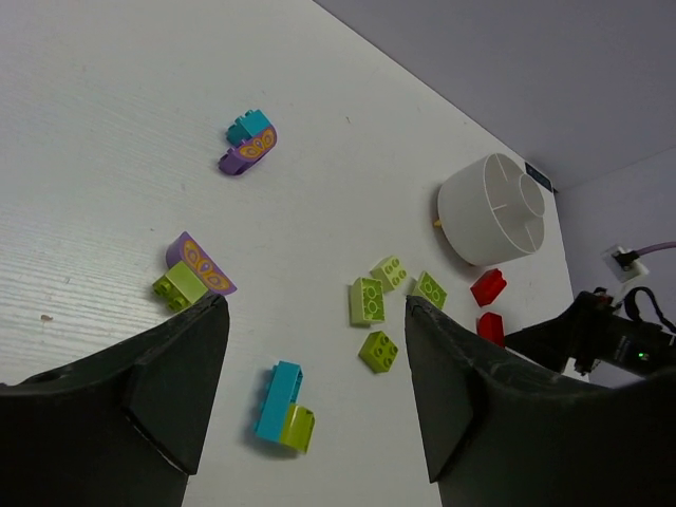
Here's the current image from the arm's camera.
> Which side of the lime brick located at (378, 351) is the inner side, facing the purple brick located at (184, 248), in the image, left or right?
left
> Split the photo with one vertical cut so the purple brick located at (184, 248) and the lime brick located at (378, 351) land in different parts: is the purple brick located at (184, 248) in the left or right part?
left
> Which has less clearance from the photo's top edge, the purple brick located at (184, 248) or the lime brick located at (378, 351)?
the purple brick
